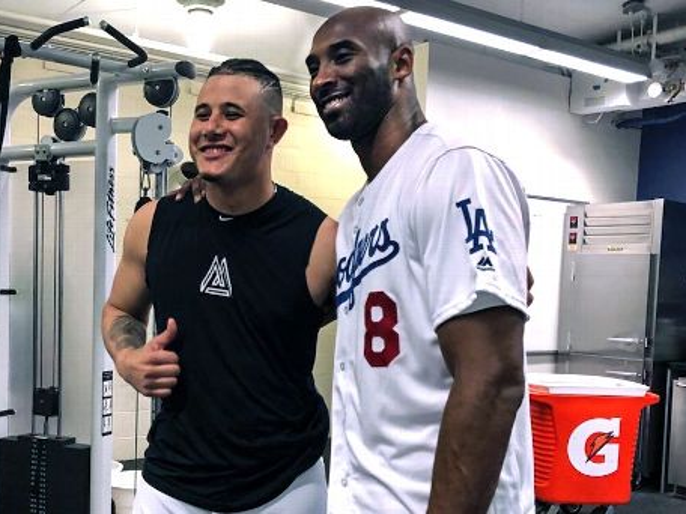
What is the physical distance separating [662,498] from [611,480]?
2843 millimetres

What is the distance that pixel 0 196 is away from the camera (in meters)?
3.21

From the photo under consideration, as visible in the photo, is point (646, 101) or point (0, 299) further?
point (646, 101)

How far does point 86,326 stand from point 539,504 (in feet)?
8.60

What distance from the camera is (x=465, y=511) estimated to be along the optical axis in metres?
1.01

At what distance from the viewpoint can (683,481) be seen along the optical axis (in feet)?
18.0

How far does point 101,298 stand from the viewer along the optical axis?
2704 mm

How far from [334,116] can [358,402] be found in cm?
46

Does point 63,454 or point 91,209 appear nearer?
point 63,454

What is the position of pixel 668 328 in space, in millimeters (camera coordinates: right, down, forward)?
(2428, 534, 5693)

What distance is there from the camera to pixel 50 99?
3161mm

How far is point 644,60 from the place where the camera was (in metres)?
5.66

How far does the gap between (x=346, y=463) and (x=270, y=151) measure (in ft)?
2.52

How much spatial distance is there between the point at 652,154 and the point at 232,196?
246 inches

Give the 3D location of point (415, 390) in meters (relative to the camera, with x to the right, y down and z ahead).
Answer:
(0.10, 0.19, 1.08)

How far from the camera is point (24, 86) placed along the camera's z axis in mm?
3165

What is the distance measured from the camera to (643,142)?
7128 mm

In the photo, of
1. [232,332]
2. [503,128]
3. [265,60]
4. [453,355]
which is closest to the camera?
[453,355]

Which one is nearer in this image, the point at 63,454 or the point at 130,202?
the point at 63,454

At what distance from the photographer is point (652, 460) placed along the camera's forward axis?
569 cm

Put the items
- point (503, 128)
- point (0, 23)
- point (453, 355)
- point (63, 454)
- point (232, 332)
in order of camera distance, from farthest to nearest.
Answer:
point (503, 128), point (0, 23), point (63, 454), point (232, 332), point (453, 355)

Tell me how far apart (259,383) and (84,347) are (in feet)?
9.81

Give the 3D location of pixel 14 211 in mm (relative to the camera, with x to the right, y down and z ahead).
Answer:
(-1759, -246, 3904)
